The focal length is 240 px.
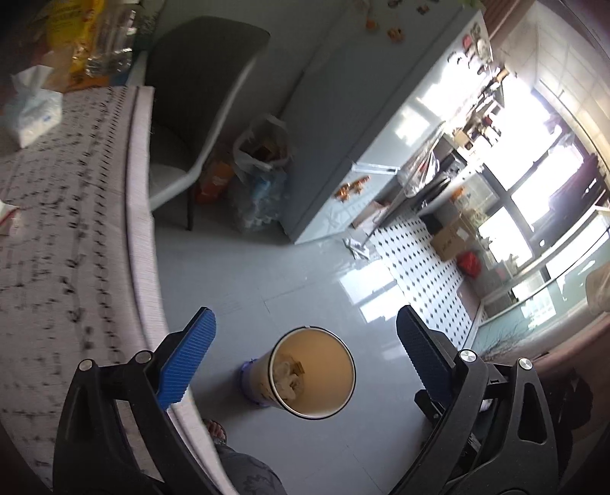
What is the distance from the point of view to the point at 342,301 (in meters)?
1.227

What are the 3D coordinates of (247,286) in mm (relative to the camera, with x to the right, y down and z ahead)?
(-253, 187, 1012)

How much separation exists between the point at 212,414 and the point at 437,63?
4.773 feet

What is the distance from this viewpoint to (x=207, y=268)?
960mm

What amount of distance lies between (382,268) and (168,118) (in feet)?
4.964

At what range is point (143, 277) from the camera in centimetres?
16.8

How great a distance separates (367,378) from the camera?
1.008 m

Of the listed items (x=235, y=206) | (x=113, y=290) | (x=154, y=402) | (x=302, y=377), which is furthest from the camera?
(x=235, y=206)

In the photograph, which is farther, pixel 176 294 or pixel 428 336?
pixel 176 294

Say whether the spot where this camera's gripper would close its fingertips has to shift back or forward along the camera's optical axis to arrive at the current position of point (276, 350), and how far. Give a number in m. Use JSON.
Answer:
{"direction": "forward", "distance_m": 0.369}

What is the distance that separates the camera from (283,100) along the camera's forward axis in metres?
1.029

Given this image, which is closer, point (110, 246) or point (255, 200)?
point (110, 246)

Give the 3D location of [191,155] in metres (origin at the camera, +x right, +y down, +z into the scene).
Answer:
(-0.362, -0.283, 0.651)

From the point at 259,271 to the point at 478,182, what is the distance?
2.699 m

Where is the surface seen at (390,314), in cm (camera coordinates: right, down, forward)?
(54.2, 44.0, 135.3)

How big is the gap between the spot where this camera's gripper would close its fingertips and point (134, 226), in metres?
0.180

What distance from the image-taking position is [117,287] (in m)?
0.143

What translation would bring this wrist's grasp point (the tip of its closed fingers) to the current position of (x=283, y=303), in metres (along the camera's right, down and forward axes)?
(-0.097, 0.238, 0.919)

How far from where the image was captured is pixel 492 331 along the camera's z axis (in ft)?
4.240

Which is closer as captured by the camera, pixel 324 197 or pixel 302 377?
pixel 302 377

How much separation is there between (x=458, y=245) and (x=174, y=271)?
243.5cm

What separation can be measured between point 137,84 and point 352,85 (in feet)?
2.535

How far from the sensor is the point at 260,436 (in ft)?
2.111

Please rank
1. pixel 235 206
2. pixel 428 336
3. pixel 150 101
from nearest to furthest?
pixel 428 336, pixel 150 101, pixel 235 206

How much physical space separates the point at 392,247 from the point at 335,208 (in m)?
0.876

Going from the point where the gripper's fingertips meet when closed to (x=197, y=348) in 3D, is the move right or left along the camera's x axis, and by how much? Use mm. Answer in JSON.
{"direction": "left", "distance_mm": 46}

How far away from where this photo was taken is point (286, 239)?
1283 millimetres
